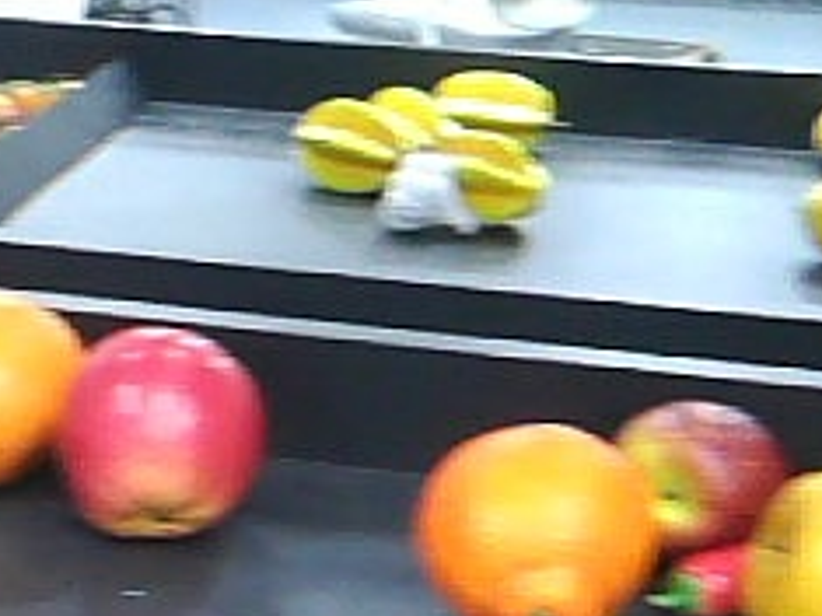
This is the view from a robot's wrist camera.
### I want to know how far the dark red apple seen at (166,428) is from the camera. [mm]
768 mm

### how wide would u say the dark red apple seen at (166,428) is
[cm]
9.3 cm

